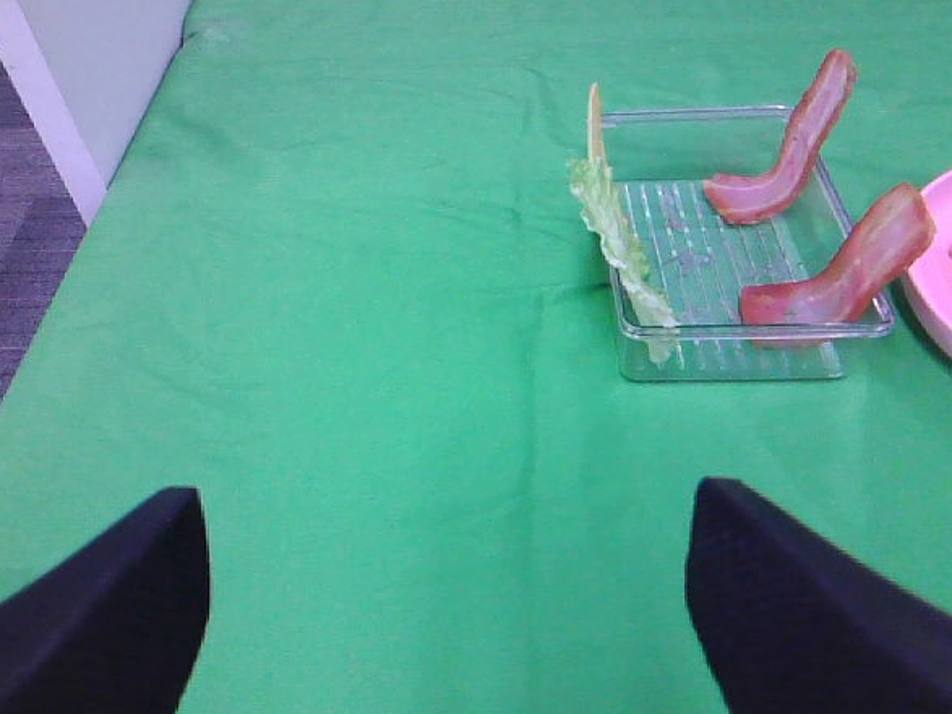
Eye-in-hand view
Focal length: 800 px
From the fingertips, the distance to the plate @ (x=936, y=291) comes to 0.439 m.
